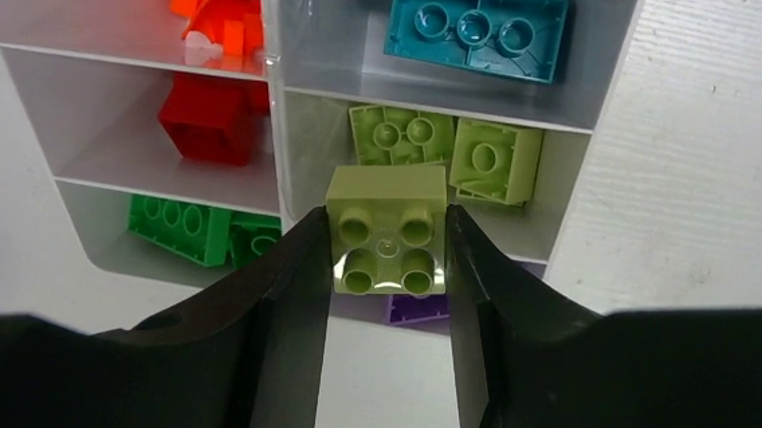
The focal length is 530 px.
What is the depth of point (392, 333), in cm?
29.4
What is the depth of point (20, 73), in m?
0.178
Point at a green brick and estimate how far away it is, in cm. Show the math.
Position in the image: (387, 211)
Opposite edges: (386, 167), (386, 293)
Apparent size = 293 - 167 = 126 px
Actual size ≈ 3.5 cm
Distance from the camera = focal length · actual size / apparent size = 530 · 3.5 / 126 = 14.7 cm
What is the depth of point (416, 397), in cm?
30.0
